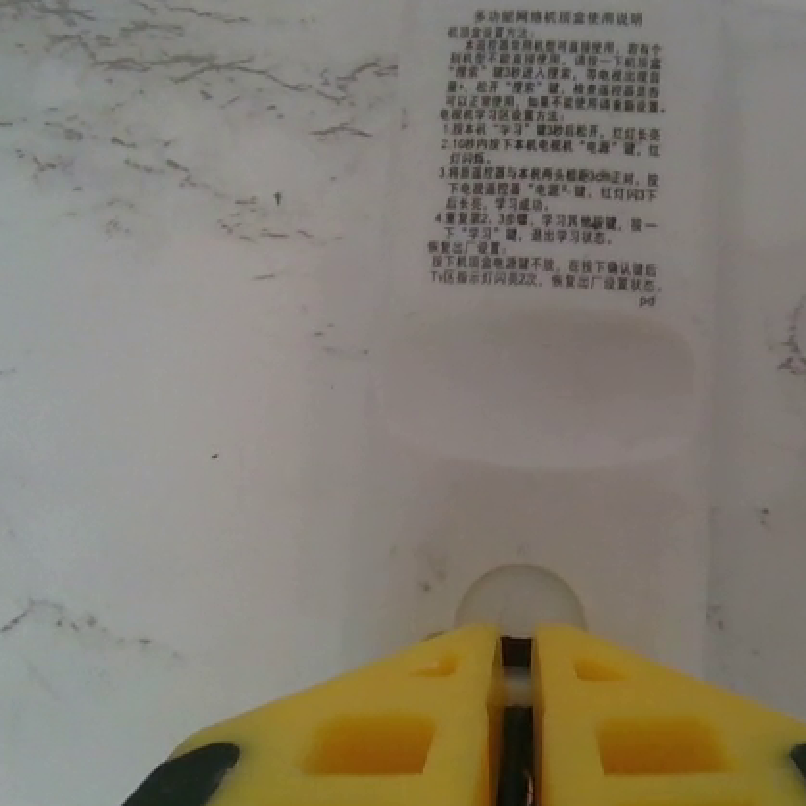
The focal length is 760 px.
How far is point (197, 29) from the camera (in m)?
0.133
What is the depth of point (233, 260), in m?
0.126
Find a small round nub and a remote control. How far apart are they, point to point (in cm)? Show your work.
Small round nub: at (516, 601), depth ≈ 10.1 cm
Remote control: at (551, 201), depth ≈ 11.6 cm
Difference in the image plane ≈ 5.7 cm
Depth difference = 11.6 − 10.1 = 1.5 cm
Total distance = √(difference in the image plane² + depth difference²) = √(5.7² + 1.5²) = 5.9 cm
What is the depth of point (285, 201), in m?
0.127
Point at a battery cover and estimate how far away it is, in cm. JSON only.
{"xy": [533, 429], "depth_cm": 10.4}
